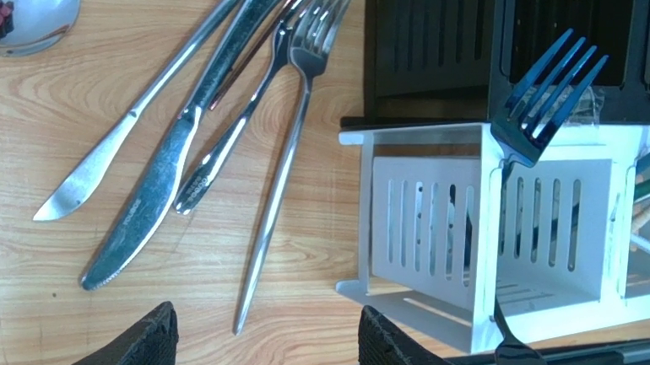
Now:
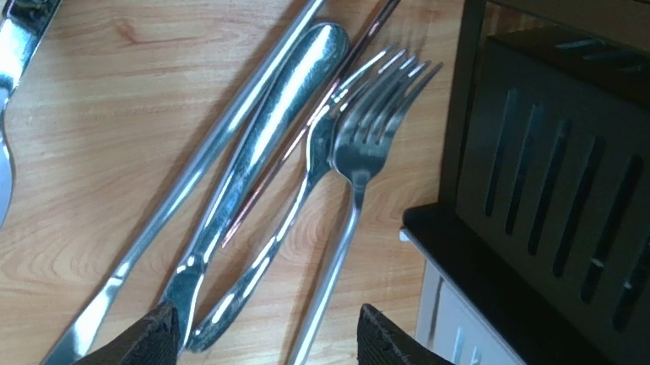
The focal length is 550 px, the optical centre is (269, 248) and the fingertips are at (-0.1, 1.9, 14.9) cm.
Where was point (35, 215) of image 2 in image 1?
[83, 49]
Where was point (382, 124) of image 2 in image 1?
[324, 32]
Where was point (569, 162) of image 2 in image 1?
out of view
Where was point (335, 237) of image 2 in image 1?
[291, 124]
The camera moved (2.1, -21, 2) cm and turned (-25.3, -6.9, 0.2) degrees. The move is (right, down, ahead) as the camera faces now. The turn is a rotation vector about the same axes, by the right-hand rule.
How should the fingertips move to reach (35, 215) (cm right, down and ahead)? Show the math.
Match in image 1: (83, 49)
Lens distortion: small
Corrected for the turn = (83, 49) rotated by (25.3, 6.9, -0.2) degrees = (107, -287)
Shift in y = -287 - 215 = -502 px
Pixels from centre = -287 - 248 = -535 px
Depth = (focal length * move down - pixels from centre * move ahead) / shift = (550 * (-21) - (-535) * 2) / (-502) = (-11550 - (-1070)) / (-502) = -10480 / (-502) = 20.9 cm
Right of the camera = (x - centre x) * depth / focal length = (35 - 269) * 20.9 / 550 = -8.9 cm
Down from the camera = (y - centre y) * depth / focal length = (215 - 248) * 20.9 / 550 = -1.3 cm
Offset = (right, down, depth) - fingertips = (-8.9, -1.3, 20.9) - (-0.1, 1.9, 14.9) = (-8.8, -3.2, 6.0) cm
Between the fingers? no
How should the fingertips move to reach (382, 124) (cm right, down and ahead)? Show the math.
Match in image 1: (324, 32)
Lens distortion: small
Corrected for the turn = (324, 32) rotated by (25.3, 6.9, -0.2) degrees = (425, -349)
Shift in y = -349 - 124 = -473 px
Pixels from centre = -349 - 248 = -597 px
Depth = (focal length * move down - pixels from centre * move ahead) / shift = (550 * (-21) - (-597) * 2) / (-473) = (-11550 - (-1194)) / (-473) = -10356 / (-473) = 21.9 cm
Right of the camera = (x - centre x) * depth / focal length = (382 - 269) * 21.9 / 550 = 4.5 cm
Down from the camera = (y - centre y) * depth / focal length = (124 - 248) * 21.9 / 550 = -4.9 cm
Offset = (right, down, depth) - fingertips = (4.5, -4.9, 21.9) - (-0.1, 1.9, 14.9) = (4.6, -6.8, 7.0) cm
Between the fingers? no
